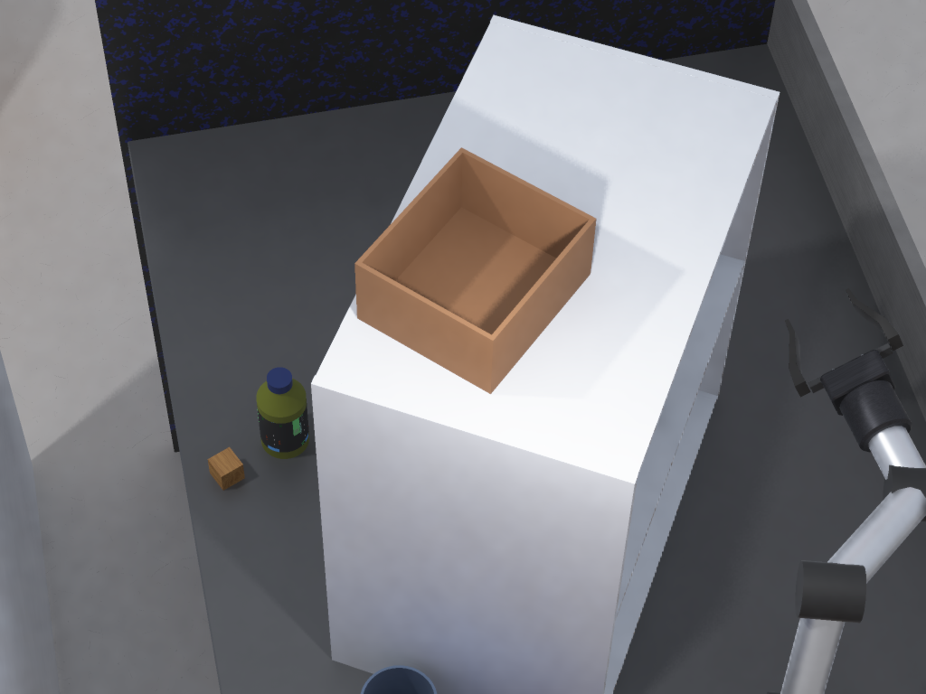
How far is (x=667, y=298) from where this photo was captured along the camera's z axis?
2.02 meters

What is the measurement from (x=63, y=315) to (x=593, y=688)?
1.69 m

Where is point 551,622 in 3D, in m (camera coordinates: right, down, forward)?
(0.090, 0.282, 2.148)

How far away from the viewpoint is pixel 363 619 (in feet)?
7.52

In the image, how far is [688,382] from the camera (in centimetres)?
229.0

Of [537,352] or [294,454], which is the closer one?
[537,352]

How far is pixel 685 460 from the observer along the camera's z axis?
2.55m

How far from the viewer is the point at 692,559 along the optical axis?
2.48 meters

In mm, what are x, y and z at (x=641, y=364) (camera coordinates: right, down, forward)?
(168, 17, 1971)

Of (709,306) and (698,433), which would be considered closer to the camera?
(709,306)

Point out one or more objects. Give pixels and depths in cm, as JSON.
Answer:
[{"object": "bottle", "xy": [282, 415], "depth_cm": 248.3}]

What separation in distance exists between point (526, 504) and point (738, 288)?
1.840 ft

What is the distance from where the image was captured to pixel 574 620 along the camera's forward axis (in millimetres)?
2128

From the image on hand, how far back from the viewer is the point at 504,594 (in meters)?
2.14

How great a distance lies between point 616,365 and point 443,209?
0.23 meters

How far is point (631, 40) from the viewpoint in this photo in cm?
291.2

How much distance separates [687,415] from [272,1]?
837 millimetres

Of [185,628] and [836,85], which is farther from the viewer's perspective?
[185,628]
